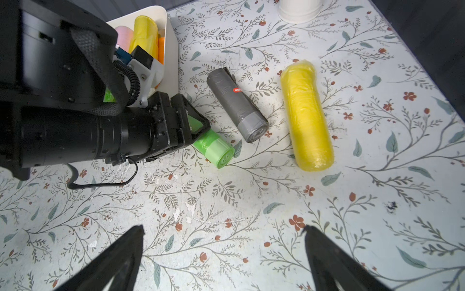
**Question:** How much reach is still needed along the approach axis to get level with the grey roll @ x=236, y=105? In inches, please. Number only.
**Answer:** 8.4

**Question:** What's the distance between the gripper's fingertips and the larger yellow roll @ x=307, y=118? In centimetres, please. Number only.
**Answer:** 20.2

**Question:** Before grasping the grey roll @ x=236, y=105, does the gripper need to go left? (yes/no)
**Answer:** No.

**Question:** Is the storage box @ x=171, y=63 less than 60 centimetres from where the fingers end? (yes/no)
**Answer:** Yes.

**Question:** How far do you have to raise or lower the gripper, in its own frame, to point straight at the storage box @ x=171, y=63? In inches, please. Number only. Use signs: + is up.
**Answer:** 2.9

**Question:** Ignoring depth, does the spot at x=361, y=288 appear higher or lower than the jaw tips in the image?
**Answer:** Lower.

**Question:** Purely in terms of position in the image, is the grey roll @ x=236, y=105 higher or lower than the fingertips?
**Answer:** Higher.

